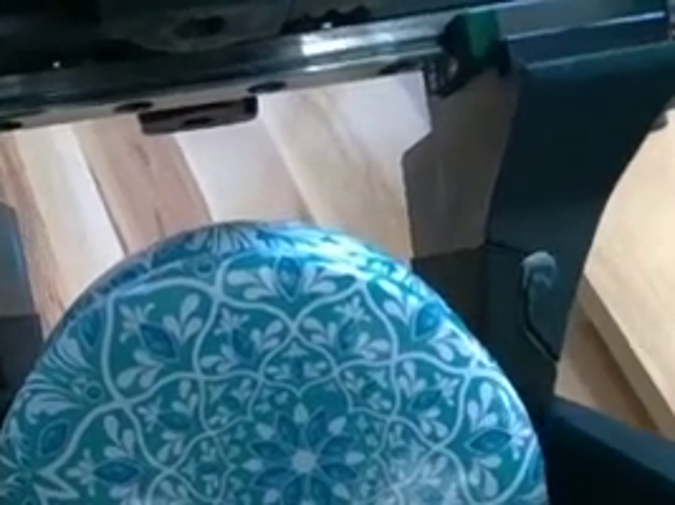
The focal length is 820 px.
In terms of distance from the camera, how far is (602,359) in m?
0.339

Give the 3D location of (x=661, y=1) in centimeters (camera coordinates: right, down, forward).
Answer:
(3.5, -2.8, 10.0)

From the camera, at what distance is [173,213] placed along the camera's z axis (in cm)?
35.7

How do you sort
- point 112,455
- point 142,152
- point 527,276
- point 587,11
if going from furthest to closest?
point 142,152, point 527,276, point 587,11, point 112,455

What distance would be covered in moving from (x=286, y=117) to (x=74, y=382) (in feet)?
1.084

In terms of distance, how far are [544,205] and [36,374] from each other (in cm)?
7.3

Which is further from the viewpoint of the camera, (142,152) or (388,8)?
(142,152)

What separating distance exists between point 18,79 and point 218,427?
4.9cm

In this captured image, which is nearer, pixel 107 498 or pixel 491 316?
pixel 107 498

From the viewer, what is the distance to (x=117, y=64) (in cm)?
9.9

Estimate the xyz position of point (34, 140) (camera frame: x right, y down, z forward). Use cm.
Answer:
(-13.7, -5.1, 35.4)

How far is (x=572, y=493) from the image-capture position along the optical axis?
9.6 cm

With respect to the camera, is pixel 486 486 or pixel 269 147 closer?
pixel 486 486

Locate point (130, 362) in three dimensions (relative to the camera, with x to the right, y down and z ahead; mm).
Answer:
(-21, 11, 80)

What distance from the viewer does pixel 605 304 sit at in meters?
0.342

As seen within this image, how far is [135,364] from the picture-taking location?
80 millimetres

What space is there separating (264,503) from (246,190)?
0.974 ft

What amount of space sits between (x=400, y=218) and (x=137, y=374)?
1.028 feet

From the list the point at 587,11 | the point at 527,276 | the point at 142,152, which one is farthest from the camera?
the point at 142,152

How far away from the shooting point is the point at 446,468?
8.5cm

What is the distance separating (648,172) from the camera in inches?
15.13

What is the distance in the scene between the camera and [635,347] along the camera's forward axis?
0.335m

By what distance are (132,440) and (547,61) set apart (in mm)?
65
